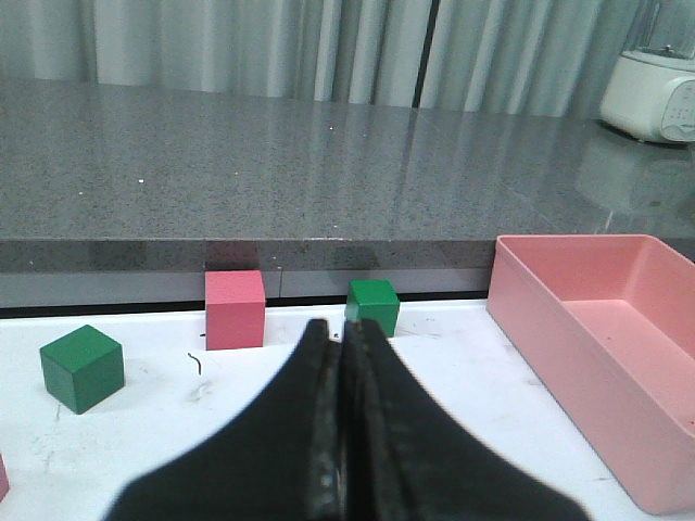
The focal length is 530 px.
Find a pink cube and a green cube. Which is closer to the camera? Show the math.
Pink cube: pixel (235, 293), depth ≈ 55.2 cm
Green cube: pixel (80, 363), depth ≈ 45.7 cm
Comparison: 45.7 < 55.2
Closer to the camera: green cube
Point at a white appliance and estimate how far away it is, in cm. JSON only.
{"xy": [647, 102], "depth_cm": 116.3}
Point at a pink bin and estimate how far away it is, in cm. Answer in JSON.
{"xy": [594, 308], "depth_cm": 72.2}
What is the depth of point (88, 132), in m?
0.81
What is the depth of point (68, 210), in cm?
59.4
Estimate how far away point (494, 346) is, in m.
0.62
